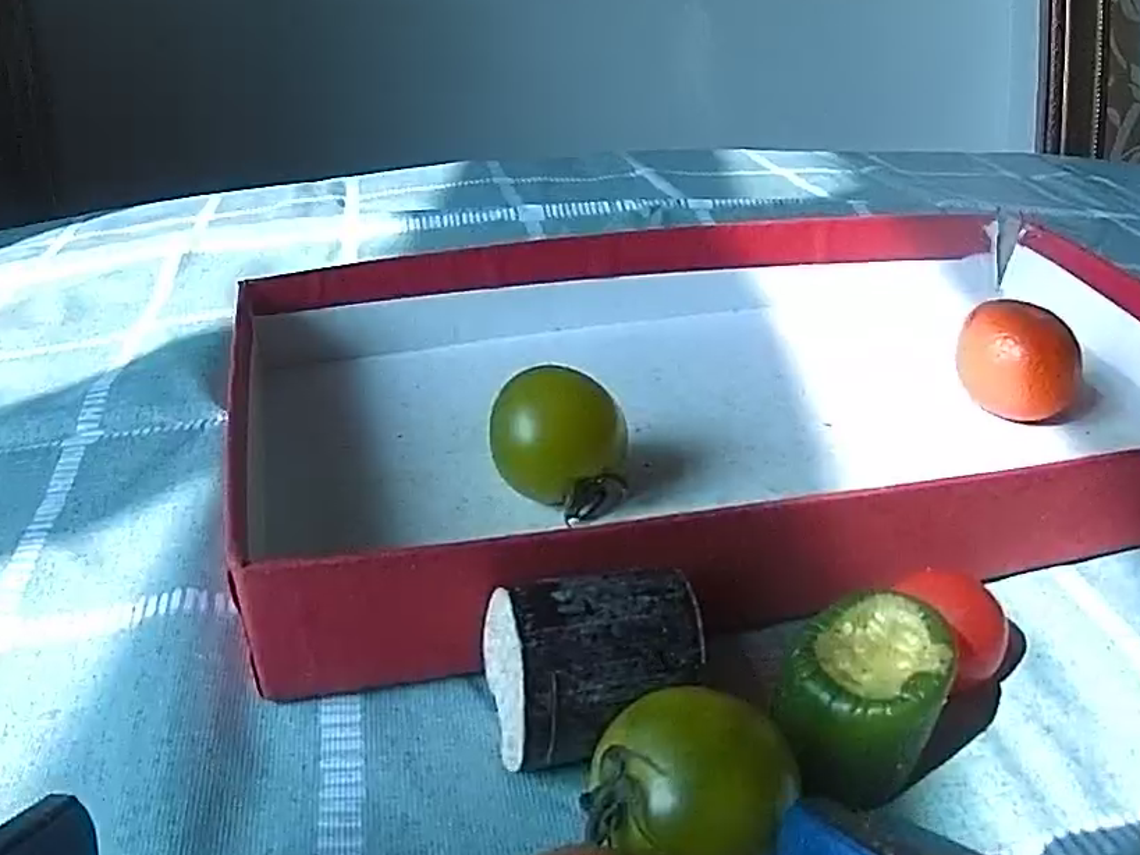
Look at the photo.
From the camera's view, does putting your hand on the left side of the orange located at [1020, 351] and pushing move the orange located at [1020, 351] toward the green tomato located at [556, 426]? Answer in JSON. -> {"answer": "no"}
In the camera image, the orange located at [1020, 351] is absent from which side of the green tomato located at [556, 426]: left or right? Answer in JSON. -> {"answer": "left"}
